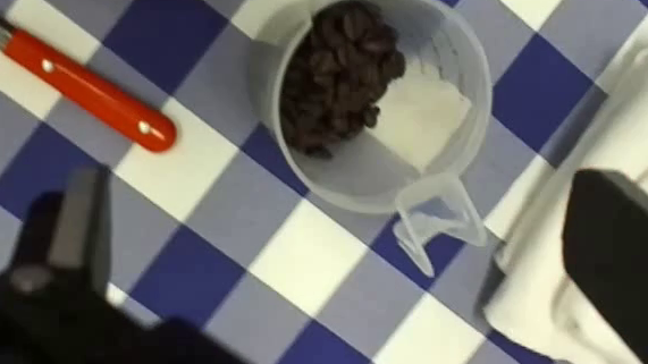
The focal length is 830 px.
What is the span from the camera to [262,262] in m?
0.41

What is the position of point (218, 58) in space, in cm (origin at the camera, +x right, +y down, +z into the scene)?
(-4.8, -5.7, 37.7)

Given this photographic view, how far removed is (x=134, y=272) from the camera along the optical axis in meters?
0.39

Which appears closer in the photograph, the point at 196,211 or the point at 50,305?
the point at 50,305

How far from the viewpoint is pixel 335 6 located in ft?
1.22

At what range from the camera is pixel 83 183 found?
0.14 metres

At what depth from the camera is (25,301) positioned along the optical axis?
109 mm

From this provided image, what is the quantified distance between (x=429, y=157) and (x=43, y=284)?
12.67 inches

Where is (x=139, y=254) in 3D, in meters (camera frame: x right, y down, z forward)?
(-0.088, 0.035, 0.391)

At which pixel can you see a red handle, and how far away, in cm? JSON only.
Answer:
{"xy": [86, 89], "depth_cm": 35.1}

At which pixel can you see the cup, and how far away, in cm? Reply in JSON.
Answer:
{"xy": [358, 187], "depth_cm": 41.3}

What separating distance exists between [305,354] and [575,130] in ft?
0.57

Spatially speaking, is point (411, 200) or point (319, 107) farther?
point (411, 200)

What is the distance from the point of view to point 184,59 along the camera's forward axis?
372 millimetres

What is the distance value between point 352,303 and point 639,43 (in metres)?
0.19

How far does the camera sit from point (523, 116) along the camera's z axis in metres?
0.43

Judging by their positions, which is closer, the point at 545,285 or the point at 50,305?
the point at 50,305

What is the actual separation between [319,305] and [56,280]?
1.038 ft

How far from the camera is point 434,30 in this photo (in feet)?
1.29
